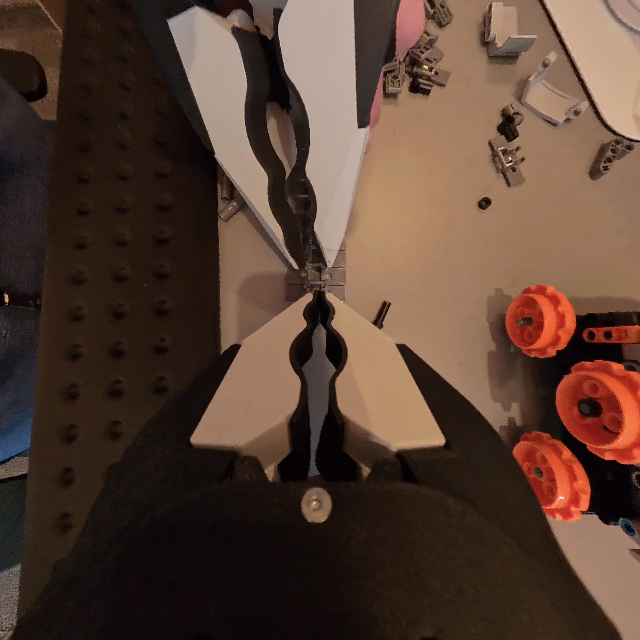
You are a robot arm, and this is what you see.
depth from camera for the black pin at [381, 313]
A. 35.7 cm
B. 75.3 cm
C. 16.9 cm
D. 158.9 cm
C
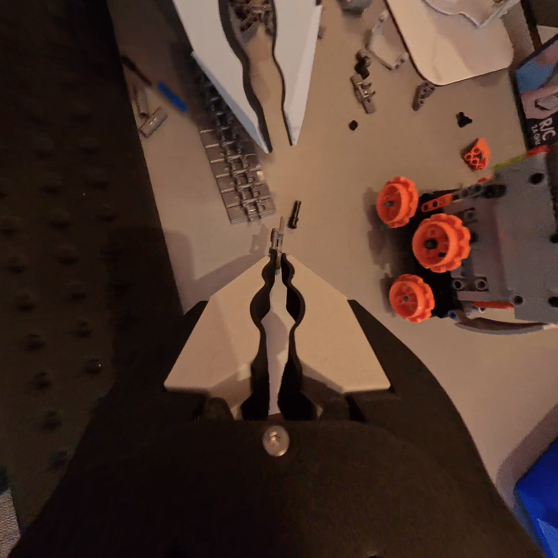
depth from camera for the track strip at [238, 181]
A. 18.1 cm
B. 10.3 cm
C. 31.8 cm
A
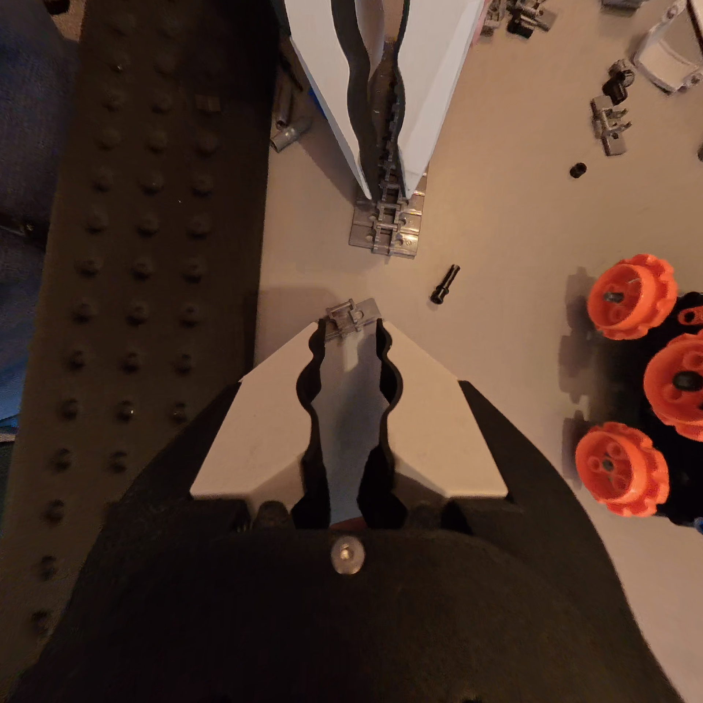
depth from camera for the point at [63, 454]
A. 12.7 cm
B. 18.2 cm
A
